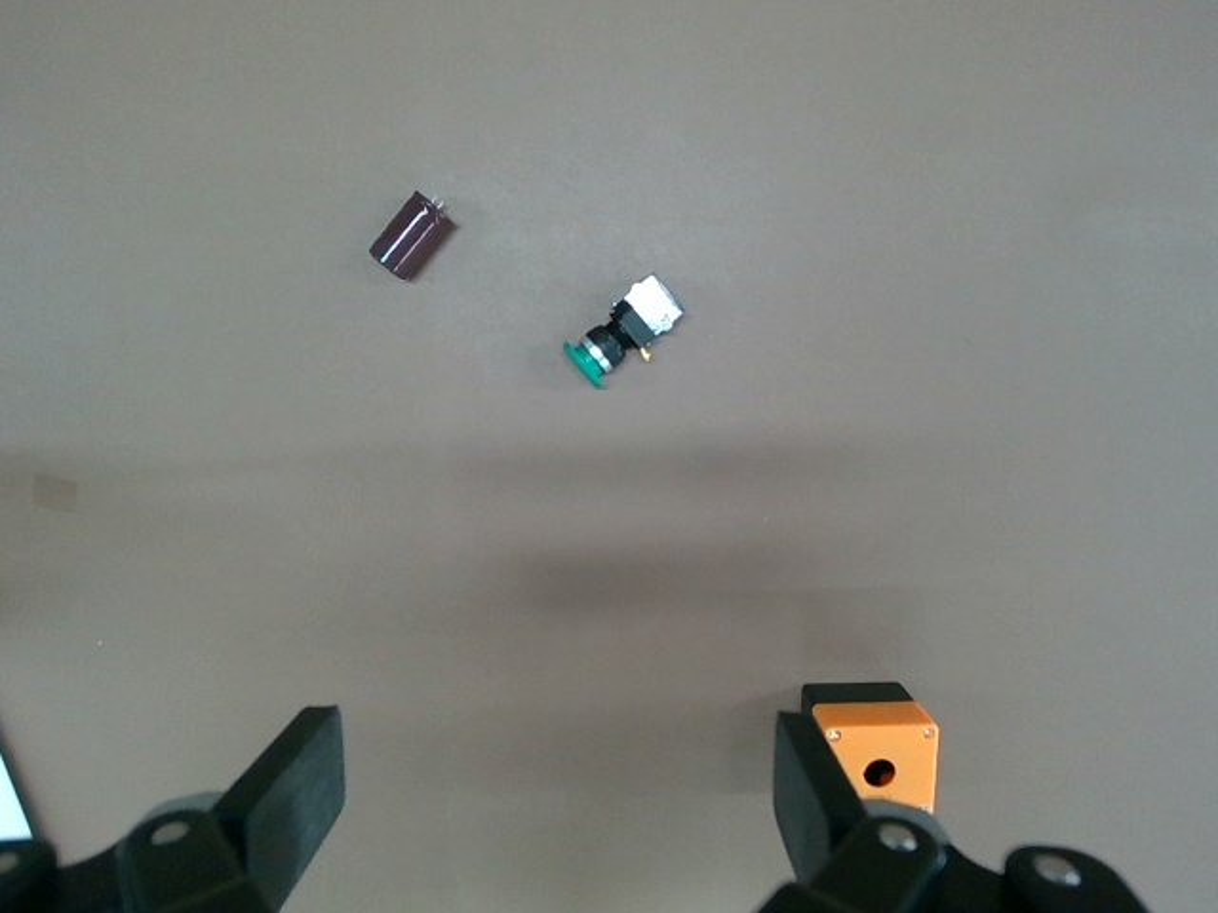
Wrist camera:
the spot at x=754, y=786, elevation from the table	0.0 centimeters.
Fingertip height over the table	36.5 centimeters.
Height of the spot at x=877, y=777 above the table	5.0 centimeters.
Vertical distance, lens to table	51.6 centimeters.
